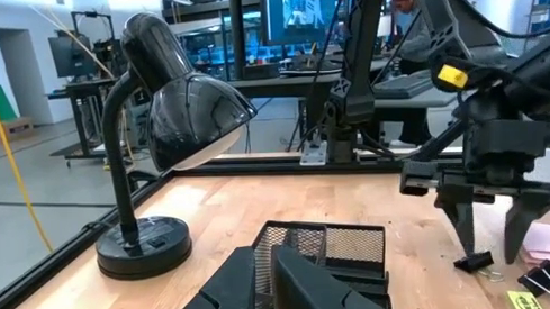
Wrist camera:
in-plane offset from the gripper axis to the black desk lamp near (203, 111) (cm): 3 left, 1 up
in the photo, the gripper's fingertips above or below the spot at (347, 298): above
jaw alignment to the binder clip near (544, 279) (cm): 29 right, 14 down
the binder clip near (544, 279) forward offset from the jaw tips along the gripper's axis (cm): 20
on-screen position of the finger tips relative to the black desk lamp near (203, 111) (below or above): below
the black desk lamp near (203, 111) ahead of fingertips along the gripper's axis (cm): 26
